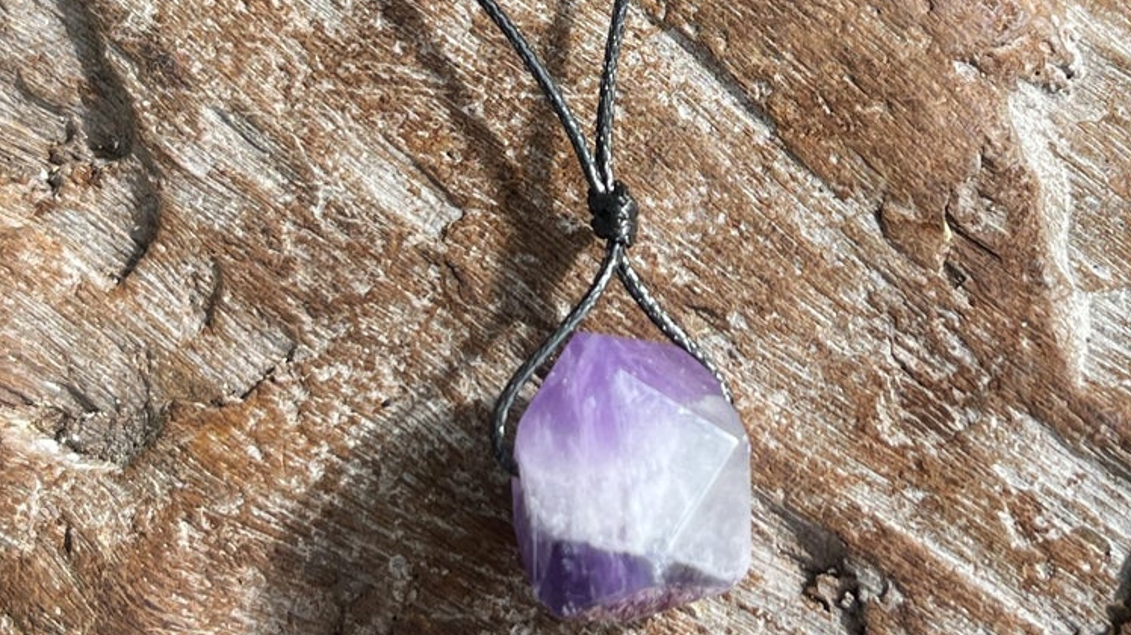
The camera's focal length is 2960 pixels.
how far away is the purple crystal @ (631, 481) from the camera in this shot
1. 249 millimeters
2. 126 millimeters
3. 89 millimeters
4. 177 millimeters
4. 177 millimeters
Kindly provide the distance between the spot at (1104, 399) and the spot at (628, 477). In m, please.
0.031 meters
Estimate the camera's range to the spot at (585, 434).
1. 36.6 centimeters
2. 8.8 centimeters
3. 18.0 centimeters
3. 18.0 centimeters
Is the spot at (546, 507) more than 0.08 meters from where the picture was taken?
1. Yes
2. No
1. Yes
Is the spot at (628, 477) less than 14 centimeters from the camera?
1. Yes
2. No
2. No
